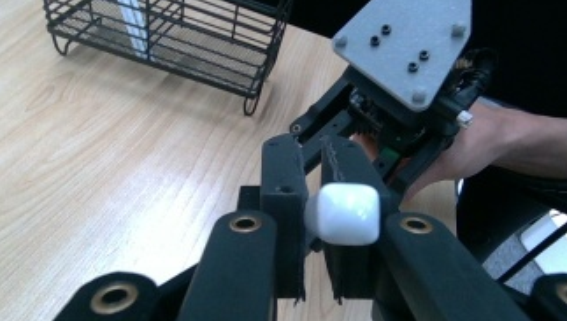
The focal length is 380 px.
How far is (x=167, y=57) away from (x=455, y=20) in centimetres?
30.5

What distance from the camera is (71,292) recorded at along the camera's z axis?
0.754 feet

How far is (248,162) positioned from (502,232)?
13.43 inches

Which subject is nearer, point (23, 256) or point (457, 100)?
point (457, 100)

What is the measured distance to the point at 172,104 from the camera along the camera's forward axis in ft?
1.184

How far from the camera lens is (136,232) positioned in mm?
266

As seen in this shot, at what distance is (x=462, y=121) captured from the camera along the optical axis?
0.672ft

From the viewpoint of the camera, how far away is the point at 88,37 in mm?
395

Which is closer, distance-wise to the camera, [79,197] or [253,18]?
[79,197]

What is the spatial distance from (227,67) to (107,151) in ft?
0.516

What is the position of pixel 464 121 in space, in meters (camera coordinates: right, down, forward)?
(0.097, -0.021, 0.204)

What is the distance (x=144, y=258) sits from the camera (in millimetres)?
254

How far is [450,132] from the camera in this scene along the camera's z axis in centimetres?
20.8

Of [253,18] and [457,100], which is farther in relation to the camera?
[253,18]

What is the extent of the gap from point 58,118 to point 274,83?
210 millimetres

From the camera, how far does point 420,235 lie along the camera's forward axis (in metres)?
0.072

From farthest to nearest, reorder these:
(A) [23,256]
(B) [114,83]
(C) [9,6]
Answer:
(C) [9,6]
(B) [114,83]
(A) [23,256]

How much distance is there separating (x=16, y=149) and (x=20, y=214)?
62 millimetres

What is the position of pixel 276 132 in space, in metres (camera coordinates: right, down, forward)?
(-0.007, -0.027, 0.366)

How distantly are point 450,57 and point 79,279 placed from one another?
0.246 m

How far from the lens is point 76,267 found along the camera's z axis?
0.240 m

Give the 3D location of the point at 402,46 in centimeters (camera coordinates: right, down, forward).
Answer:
(5.6, -5.3, 18.0)

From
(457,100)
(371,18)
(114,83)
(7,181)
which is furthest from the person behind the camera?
(114,83)
